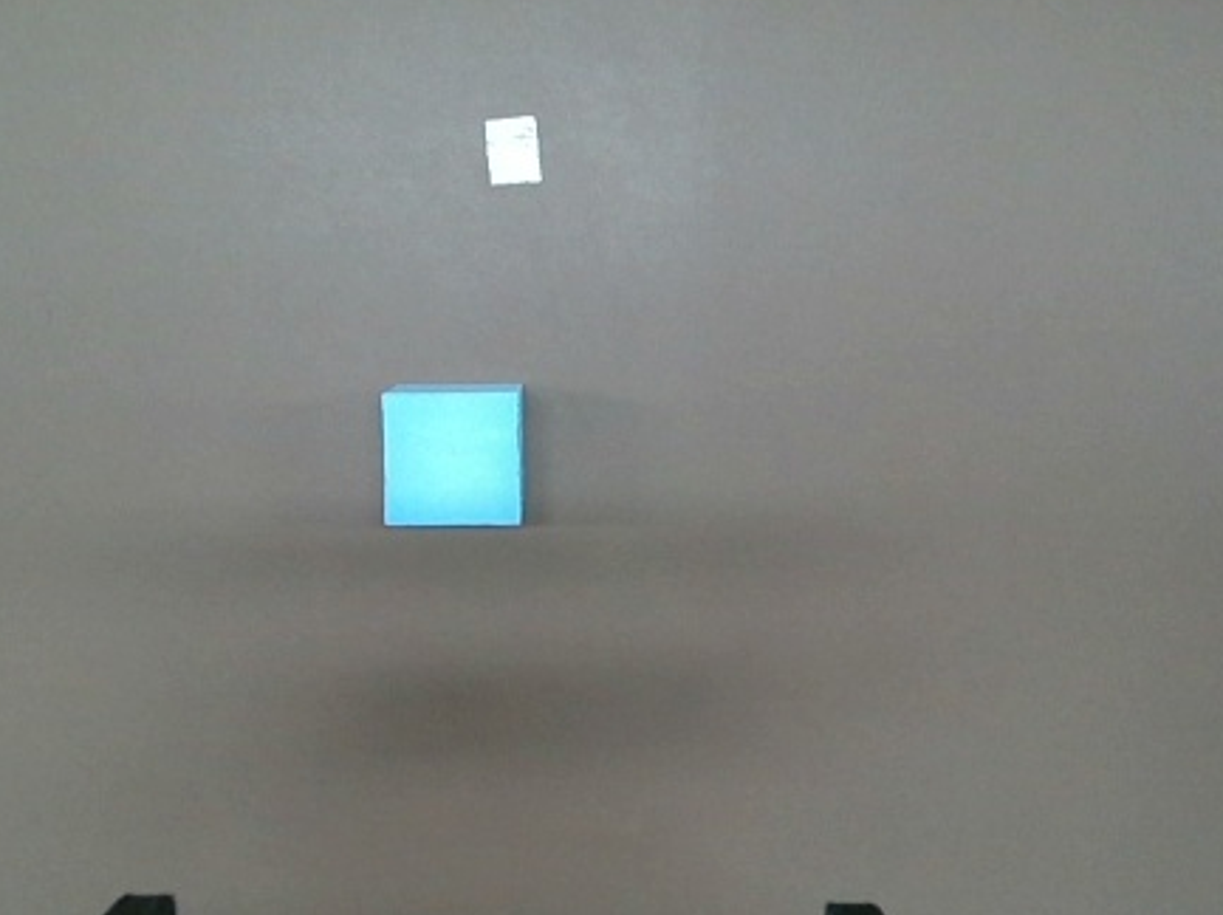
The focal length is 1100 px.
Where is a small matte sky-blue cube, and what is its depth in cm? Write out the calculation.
Pixel: (447, 433)
Opposite edges: (451, 385), (451, 523)
Apparent size = 523 − 385 = 138 px
Actual size ≈ 6.4 cm
Distance from the camera = focal length × actual size ÷ apparent size = 1100 × 6.4 ÷ 138 = 51.0 cm
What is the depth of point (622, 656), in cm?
57.1
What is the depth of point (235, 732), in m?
0.573
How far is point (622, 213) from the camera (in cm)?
52.5
